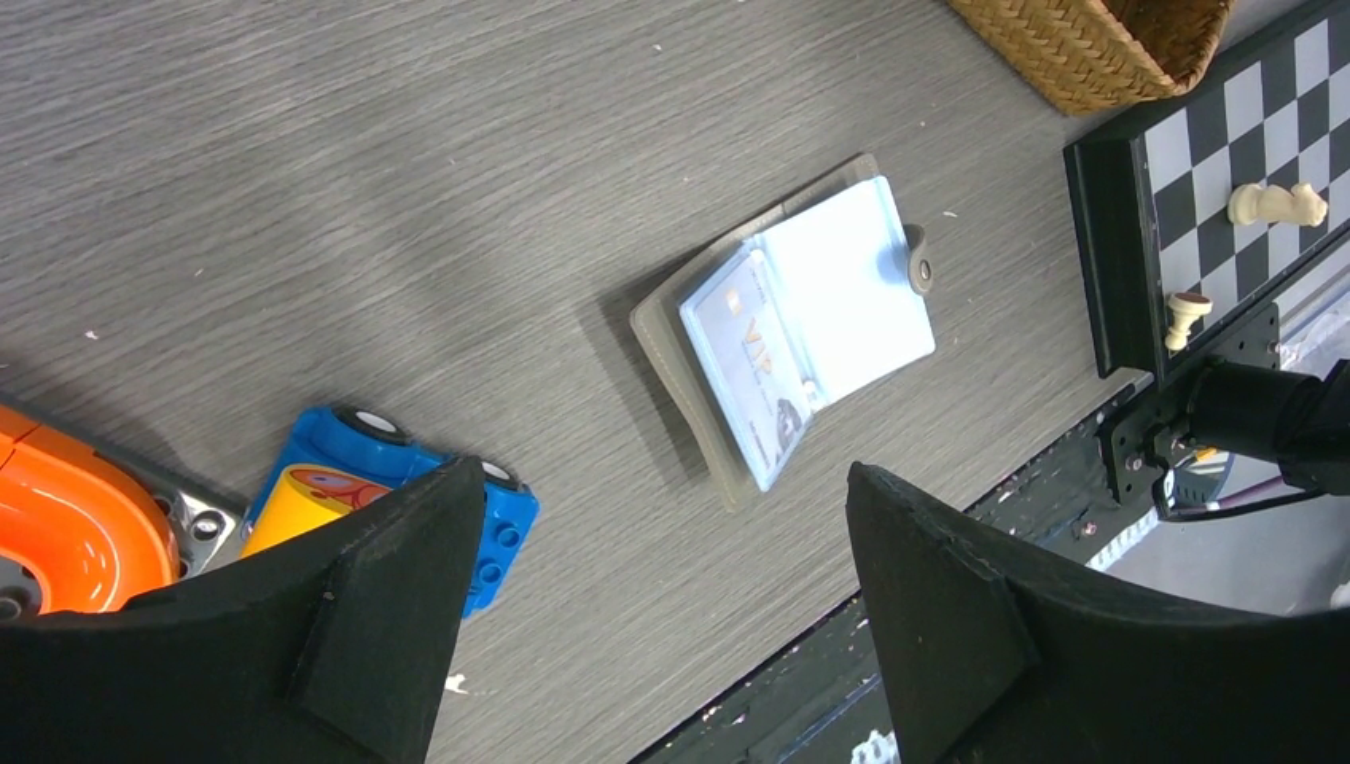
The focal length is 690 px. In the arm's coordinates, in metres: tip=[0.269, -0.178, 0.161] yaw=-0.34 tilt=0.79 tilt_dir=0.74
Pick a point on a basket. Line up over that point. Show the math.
Basket: at (1108, 54)
Where the gripper would land: (509, 366)
Offset right in the picture ≈ 0.278 m
Offset up in the picture ≈ 0.139 m
Picture right, in the arm's axes = (cos(yaw), sin(yaw)) = (cos(-0.34), sin(-0.34)) = (0.943, -0.333)
Picture up, in the arm's axes = (-sin(yaw), cos(yaw)) = (0.333, 0.943)
Move = offset right × picture right + offset up × picture up = 0.278 × (0.943, -0.333) + 0.139 × (0.333, 0.943) = (0.308, 0.039) m
New position = tip + move = (0.269, -0.178) + (0.308, 0.039) = (0.577, -0.139) m
Distance to move = √(0.308² + 0.039²) = 0.310 m
Lined up before moving (within 0.02 m)? 0.310 ≥ 0.02, so no
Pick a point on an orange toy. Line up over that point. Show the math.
Orange toy: at (86, 532)
Where the gripper would land: (509, 366)
Offset right in the picture ≈ -0.136 m
Offset up in the picture ≈ -0.036 m
Picture right, in the arm's axes = (cos(yaw), sin(yaw)) = (cos(-0.34), sin(-0.34)) = (0.943, -0.333)
Picture up, in the arm's axes = (-sin(yaw), cos(yaw)) = (0.333, 0.943)
Move = offset right × picture right + offset up × picture up = -0.136 × (0.943, -0.333) + (-0.036) × (0.333, 0.943) = (-0.140, 0.011) m
New position = tip + move = (0.269, -0.178) + (-0.140, 0.011) = (0.129, -0.167) m
Distance to move = √((-0.140)² + 0.011²) = 0.140 m
Lined up before moving (within 0.02 m)? 0.140 ≥ 0.02, so no
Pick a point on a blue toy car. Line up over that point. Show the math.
Blue toy car: at (349, 457)
Where the gripper would land: (509, 366)
Offset right in the picture ≈ -0.061 m
Offset up in the picture ≈ -0.022 m
Picture right, in the arm's axes = (cos(yaw), sin(yaw)) = (cos(-0.34), sin(-0.34)) = (0.943, -0.333)
Picture up, in the arm's axes = (-sin(yaw), cos(yaw)) = (0.333, 0.943)
Move = offset right × picture right + offset up × picture up = -0.061 × (0.943, -0.333) + (-0.022) × (0.333, 0.943) = (-0.065, 0.000) m
New position = tip + move = (0.269, -0.178) + (-0.065, 0.000) = (0.204, -0.178) m
Distance to move = √((-0.065)² + 0.000²) = 0.065 m
Lined up before moving (within 0.02 m)? 0.065 ≥ 0.02, so no
